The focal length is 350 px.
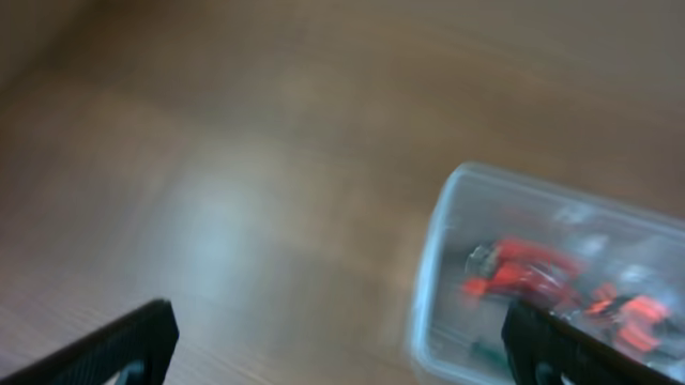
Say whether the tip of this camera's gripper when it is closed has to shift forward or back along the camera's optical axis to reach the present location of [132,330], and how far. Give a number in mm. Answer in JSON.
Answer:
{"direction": "back", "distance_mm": 19}

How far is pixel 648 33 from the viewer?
53.6 centimetres

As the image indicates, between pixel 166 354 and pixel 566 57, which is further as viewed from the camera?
pixel 566 57

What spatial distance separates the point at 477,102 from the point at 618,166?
0.201 m

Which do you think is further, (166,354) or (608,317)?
(608,317)

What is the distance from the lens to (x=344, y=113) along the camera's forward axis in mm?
466

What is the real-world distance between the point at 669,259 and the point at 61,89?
2.615 feet

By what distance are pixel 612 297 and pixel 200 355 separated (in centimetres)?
45.2

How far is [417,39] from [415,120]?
14.8cm

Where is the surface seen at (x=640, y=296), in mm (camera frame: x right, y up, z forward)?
(338, -117, 391)

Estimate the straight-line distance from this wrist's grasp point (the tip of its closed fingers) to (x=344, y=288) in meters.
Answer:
0.292

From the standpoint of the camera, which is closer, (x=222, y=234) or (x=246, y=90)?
(x=222, y=234)

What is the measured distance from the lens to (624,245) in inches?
16.29

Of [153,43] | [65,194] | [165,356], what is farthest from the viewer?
[153,43]

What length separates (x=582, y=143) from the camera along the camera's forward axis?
18.36 inches

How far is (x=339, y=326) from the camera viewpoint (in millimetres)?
363

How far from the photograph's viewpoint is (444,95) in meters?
0.486

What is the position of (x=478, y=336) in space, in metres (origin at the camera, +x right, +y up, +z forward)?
(0.144, -0.152, 0.367)

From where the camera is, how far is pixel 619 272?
0.401 m

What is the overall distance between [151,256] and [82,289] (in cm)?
7.4

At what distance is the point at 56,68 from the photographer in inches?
18.52

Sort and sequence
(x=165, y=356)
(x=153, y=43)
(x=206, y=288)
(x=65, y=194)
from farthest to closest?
(x=153, y=43)
(x=65, y=194)
(x=206, y=288)
(x=165, y=356)

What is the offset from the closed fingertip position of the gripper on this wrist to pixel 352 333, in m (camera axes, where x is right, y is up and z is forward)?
(0.011, -0.112, 0.267)

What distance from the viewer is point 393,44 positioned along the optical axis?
0.517m

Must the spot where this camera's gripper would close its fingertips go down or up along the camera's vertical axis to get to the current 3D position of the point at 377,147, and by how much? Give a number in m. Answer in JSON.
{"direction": "up", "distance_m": 0.094}

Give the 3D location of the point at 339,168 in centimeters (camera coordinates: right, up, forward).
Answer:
(-0.4, 3.1, 43.4)

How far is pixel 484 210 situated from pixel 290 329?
26.4 centimetres
